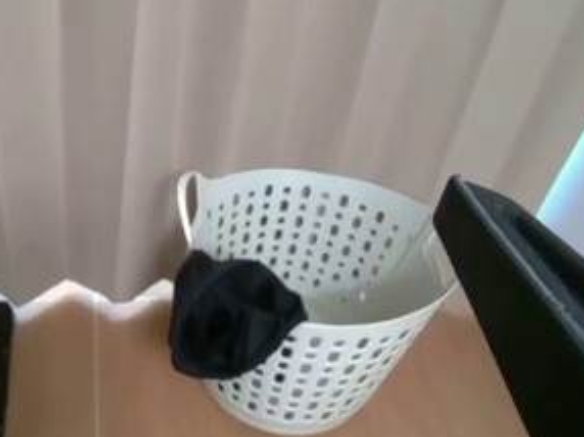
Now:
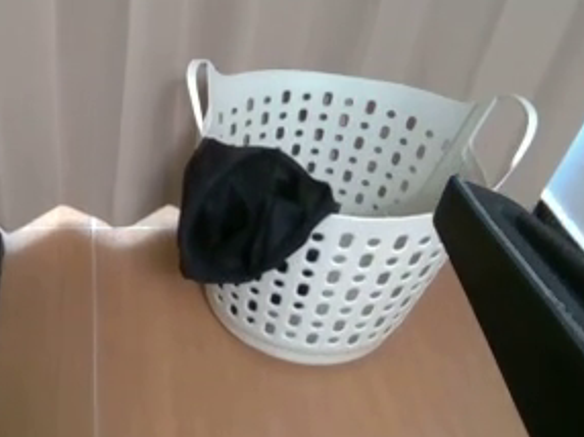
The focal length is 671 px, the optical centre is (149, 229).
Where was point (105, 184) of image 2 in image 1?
[106, 264]
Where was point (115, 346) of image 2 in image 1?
[115, 417]
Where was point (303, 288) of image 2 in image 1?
[279, 377]
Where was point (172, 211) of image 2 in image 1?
[167, 286]
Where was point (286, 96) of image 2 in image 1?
[269, 190]
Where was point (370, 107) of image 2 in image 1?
[344, 200]
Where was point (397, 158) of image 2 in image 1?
[368, 246]
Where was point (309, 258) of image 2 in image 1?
[284, 354]
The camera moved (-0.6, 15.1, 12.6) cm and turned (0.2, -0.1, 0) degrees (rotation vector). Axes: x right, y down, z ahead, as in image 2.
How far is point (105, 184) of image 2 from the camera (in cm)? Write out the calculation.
Same point in image 1: (106, 264)
Lens distortion: small
Corrected for the turn = (106, 264) rotated by (-0.2, 0.1, 0) degrees = (107, 266)
Parallax in y = 266 - 184 = 82 px
Pixels from centre = 266 - 229 = 37 px
Depth = (focal length × move down - pixels from centre × move ahead) / parallax = (671 × 15.1 - 37 × 12.6) / 82 = (10132.1 - 466.2) / 82 = 9665.9 / 82 = 117.9 cm
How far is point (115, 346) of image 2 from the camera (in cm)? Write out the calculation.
Same point in image 1: (115, 417)
Lens distortion: small
Corrected for the turn = (115, 417) rotated by (-0.2, 0.1, 0) degrees = (116, 420)
Parallax in y = 420 - 346 = 74 px
Pixels from centre = 420 - 229 = 191 px
Depth = (focal length × move down - pixels from centre × move ahead) / parallax = (671 × 15.1 - 191 × 12.6) / 74 = (10132.1 - 2406.6) / 74 = 7725.5 / 74 = 104.4 cm
